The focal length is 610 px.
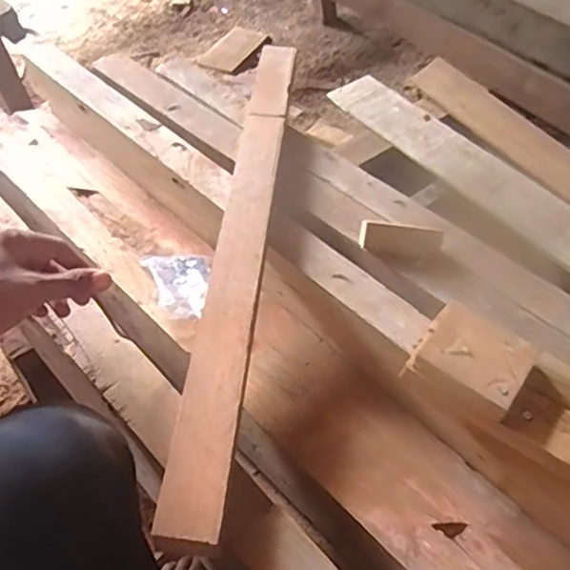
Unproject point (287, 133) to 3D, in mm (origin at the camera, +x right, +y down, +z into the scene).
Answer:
(3, -184, 739)

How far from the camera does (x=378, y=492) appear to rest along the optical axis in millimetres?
537

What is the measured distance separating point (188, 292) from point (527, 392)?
357 mm

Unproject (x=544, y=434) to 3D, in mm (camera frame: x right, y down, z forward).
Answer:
(214, 123, 499)

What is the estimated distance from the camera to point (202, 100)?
81.4 centimetres

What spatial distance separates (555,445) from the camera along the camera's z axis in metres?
0.494

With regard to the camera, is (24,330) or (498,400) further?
(24,330)

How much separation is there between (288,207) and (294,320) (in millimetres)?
127

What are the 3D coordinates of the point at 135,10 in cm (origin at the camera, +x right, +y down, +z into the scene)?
(-44.9, -82.8, 182.3)

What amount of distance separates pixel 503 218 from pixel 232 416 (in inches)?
23.29

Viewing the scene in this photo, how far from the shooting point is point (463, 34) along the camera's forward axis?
109.4 centimetres

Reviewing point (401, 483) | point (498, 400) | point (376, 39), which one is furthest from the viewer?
point (376, 39)

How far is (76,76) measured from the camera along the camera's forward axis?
2.737 feet

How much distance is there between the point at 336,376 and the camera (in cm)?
62.3

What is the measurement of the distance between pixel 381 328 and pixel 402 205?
0.182 m

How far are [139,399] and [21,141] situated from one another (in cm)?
47.8

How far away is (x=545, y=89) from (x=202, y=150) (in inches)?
24.41

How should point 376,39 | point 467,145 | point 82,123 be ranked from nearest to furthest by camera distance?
point 82,123
point 467,145
point 376,39

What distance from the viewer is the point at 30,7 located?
183.4 centimetres

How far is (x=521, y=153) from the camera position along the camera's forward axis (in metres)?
1.025

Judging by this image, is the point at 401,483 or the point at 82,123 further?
the point at 82,123

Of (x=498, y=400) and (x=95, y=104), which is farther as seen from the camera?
(x=95, y=104)

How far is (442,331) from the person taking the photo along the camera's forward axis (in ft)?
1.741
